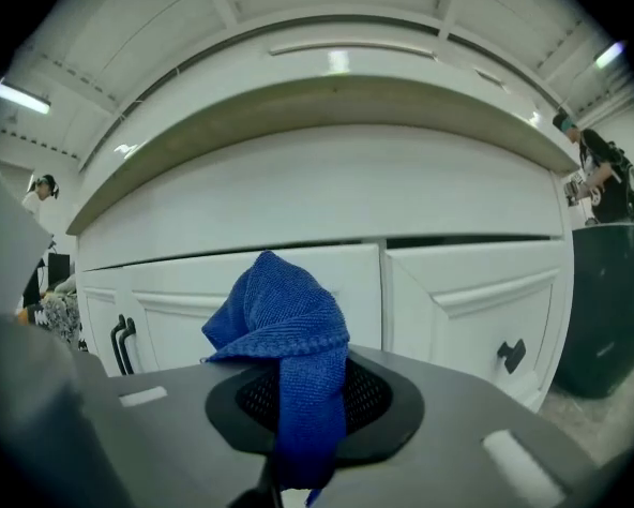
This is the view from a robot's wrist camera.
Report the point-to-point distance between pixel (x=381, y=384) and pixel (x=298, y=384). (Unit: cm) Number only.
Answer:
3.9
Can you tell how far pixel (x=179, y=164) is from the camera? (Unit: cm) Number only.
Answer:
12.0
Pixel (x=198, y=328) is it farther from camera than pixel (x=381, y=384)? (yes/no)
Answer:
yes
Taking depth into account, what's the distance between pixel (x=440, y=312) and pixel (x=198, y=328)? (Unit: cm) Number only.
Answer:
19.1
